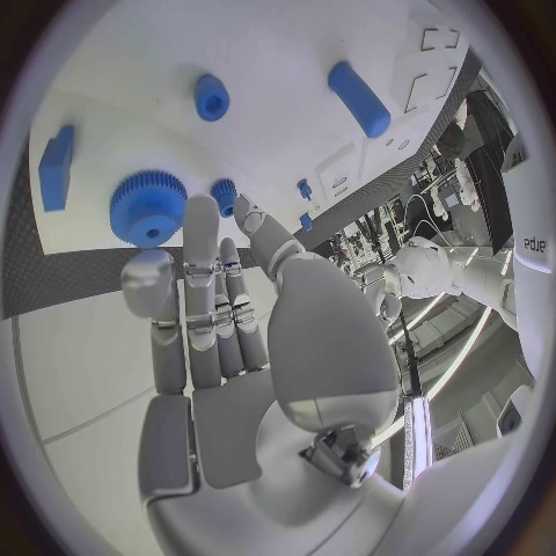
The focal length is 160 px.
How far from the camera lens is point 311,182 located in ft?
0.62

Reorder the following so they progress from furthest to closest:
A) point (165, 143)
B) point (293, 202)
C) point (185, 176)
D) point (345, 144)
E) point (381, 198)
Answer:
point (381, 198), point (293, 202), point (345, 144), point (185, 176), point (165, 143)

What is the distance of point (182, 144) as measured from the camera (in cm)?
7.4

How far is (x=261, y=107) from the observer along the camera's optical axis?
0.08m

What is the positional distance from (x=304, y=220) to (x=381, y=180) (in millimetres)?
240

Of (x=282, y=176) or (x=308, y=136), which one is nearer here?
(x=308, y=136)

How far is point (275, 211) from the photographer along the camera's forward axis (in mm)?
218

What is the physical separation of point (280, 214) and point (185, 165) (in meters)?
0.17

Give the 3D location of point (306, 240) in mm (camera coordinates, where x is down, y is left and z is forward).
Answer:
(-95, -107, 485)

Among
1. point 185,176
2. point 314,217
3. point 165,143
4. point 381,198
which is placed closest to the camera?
point 165,143

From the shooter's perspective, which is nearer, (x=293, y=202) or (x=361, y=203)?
(x=293, y=202)

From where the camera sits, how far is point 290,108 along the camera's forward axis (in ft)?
0.28

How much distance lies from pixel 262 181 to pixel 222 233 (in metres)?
0.08

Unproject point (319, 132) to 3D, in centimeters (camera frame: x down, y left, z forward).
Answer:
(-10.5, -4.2, 11.5)

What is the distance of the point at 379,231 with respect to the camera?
0.69 m

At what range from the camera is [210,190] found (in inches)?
4.82

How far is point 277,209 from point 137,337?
0.97 m

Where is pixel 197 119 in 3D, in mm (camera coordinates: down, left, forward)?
(-72, 43, 66)

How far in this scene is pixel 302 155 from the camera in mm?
137

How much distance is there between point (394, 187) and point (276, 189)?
1.587 ft

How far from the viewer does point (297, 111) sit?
0.09 meters

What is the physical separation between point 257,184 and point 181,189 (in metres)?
0.08
